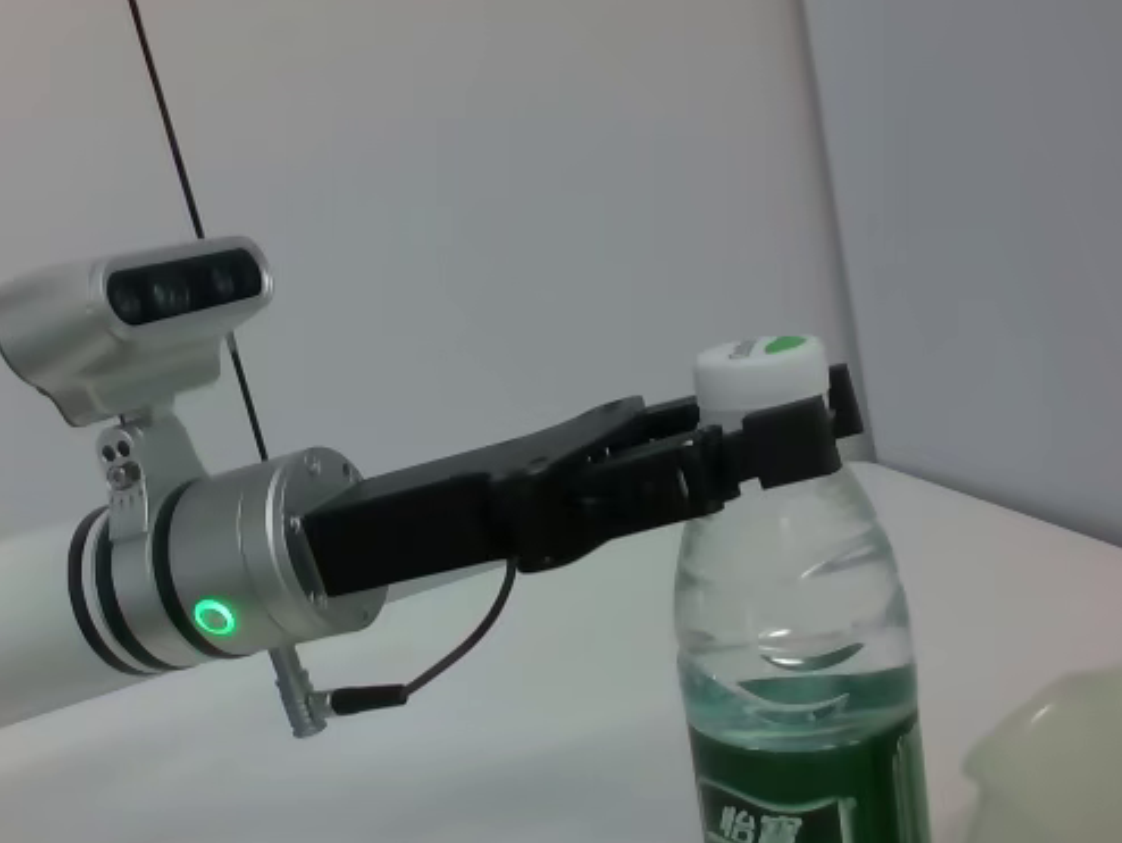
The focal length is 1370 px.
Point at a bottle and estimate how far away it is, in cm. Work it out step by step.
Location: (800, 682)
Opposite edges: (696, 771), (917, 742)
Apparent size = sqrt((917 - 696)^2 + (771 - 742)^2) = 223 px
True size ≈ 5.9 cm
Distance = focal length * true size / apparent size = 1370 * 5.9 / 223 = 36.2 cm
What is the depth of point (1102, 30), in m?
0.57
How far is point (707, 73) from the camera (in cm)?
78.1
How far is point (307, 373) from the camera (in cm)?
77.4
